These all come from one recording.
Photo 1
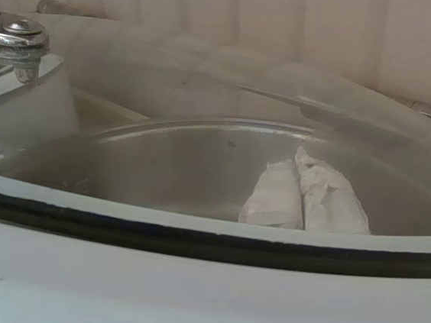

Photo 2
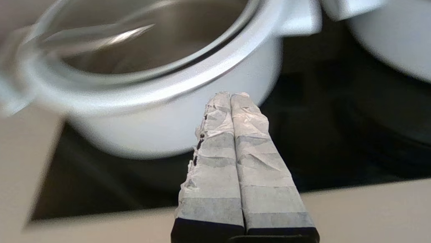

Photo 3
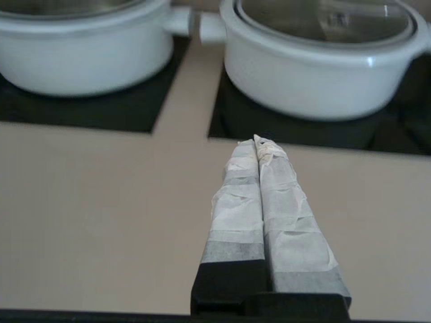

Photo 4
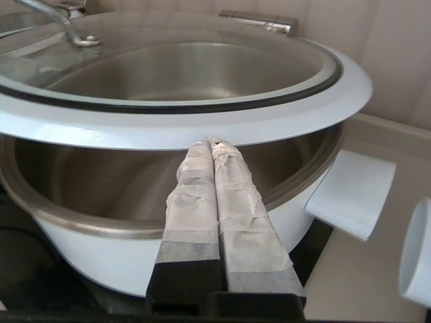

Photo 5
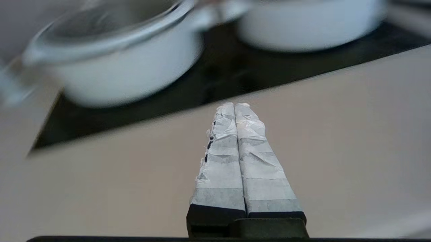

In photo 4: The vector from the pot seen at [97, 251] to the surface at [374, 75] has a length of 38.2 cm.
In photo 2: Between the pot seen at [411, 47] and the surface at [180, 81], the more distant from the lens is the pot seen at [411, 47].
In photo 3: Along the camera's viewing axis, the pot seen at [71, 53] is 42.7 cm out.
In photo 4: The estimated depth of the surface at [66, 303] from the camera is 25.0 cm.
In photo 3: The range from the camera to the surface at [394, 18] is 47.6 cm.
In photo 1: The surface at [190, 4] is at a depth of 52.6 cm.
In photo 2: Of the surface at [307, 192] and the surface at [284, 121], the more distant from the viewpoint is the surface at [284, 121].
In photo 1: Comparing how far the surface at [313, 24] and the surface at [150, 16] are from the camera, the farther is the surface at [150, 16].
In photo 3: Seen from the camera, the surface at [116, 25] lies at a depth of 42.4 cm.
